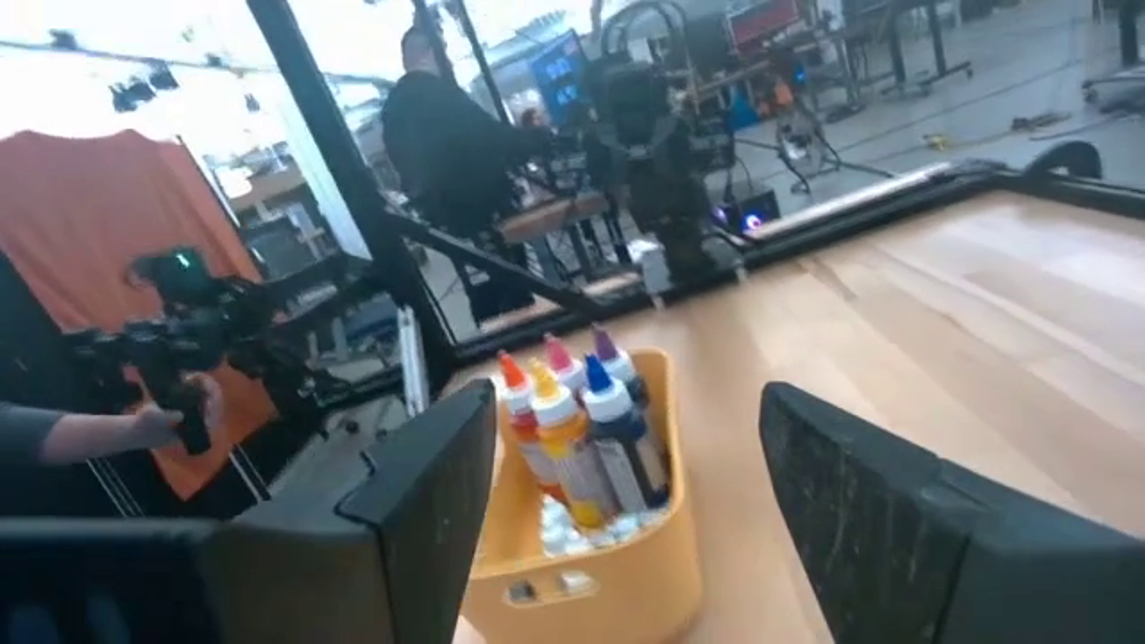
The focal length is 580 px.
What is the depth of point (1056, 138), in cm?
319.6
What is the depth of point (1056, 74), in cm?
384.4
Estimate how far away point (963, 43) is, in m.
4.23
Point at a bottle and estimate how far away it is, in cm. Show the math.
Position in the image: (621, 437)
Edges: (587, 358), (652, 508)
Size in pixels = √((652 - 587)² + (508 - 358)²) = 163 px
True size ≈ 10.3 cm
Distance from the camera = focal length · true size / size in pixels = 580 · 10.3 / 163 = 36.7 cm
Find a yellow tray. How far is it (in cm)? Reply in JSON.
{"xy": [634, 607], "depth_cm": 26.9}
